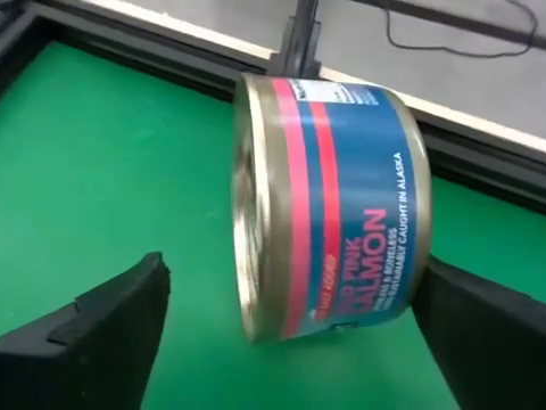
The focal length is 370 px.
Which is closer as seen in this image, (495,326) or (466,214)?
(495,326)

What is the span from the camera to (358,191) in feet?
0.278

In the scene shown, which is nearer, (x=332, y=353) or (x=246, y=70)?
(x=332, y=353)

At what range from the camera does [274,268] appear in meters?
0.084

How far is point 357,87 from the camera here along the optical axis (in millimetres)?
102

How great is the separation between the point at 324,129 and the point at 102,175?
12.4 cm

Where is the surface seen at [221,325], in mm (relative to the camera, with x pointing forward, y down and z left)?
(147, 48, 21)

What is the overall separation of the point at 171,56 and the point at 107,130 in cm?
5.0

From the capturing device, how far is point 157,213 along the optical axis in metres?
0.165

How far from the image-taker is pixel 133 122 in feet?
0.606

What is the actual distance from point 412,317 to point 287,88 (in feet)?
0.368

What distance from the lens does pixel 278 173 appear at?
8.2 cm

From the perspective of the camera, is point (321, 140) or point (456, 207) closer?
point (321, 140)

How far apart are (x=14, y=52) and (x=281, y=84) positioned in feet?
0.586

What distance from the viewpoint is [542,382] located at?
0.209 ft

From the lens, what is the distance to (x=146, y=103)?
0.191 m

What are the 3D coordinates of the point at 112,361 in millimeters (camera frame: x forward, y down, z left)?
(69, 30, 31)

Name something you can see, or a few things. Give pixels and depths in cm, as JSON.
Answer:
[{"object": "pink salmon can", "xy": [330, 205], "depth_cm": 8.3}]
